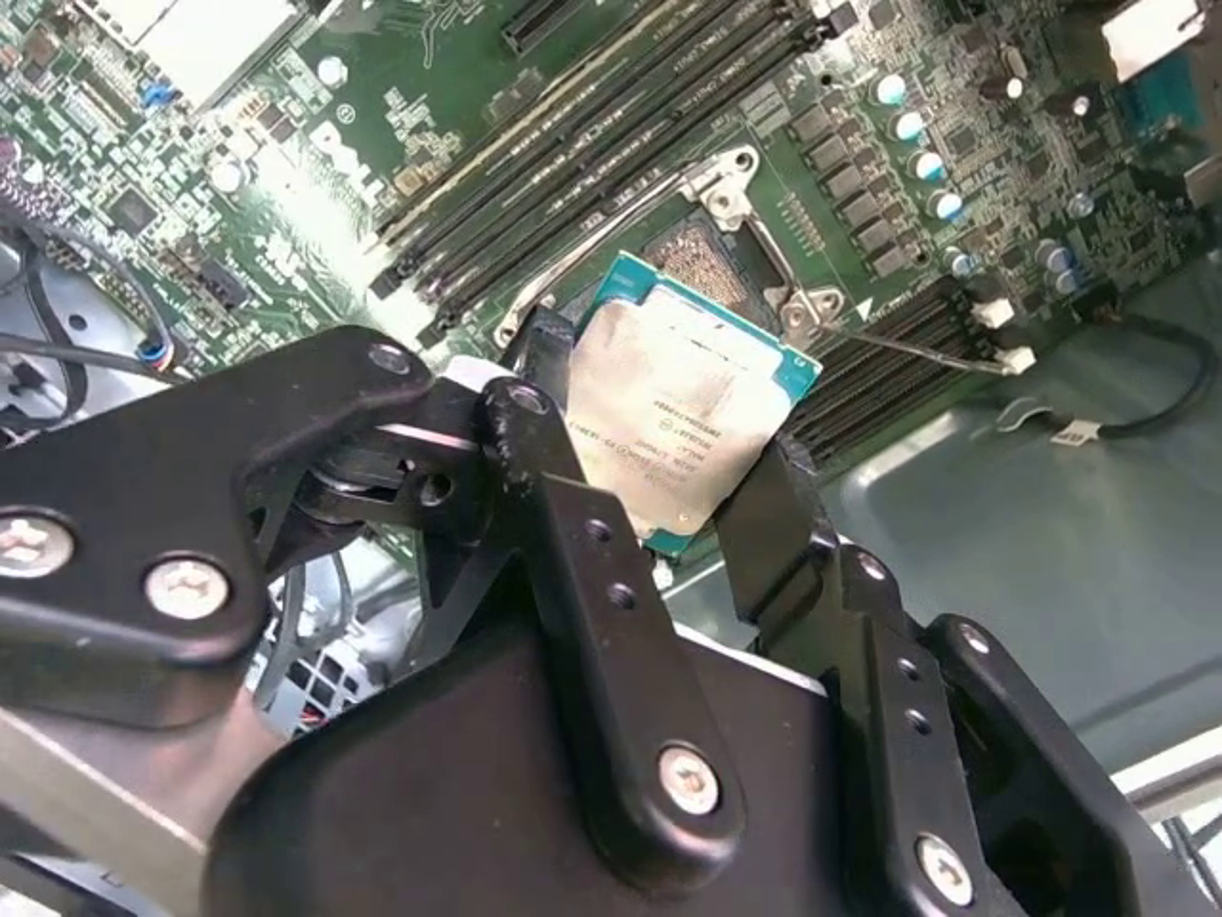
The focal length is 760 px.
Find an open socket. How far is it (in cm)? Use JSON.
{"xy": [736, 251], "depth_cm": 24.6}
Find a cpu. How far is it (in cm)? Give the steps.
Pixel: (688, 430)
Opposite edges: (572, 354), (753, 464)
Span in pixels = sqrt((753 - 572)^2 + (464 - 354)^2) = 212 px
Physical span: about 4.3 cm
Distance = focal length * physical span / span in pixels = 760 * 4.3 / 212 = 15.4 cm
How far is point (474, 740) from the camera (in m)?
0.066
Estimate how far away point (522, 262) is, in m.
0.245
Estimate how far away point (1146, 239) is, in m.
0.252
